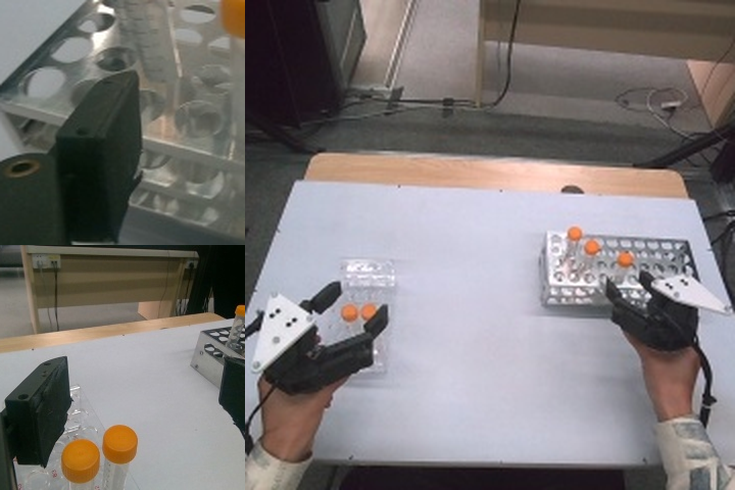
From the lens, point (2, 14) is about thirty-six centimetres away.
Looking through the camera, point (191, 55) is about seventeen centimetres away.
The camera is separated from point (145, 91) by sixteen centimetres.
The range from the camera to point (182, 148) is fourteen centimetres.
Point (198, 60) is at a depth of sixteen centimetres.
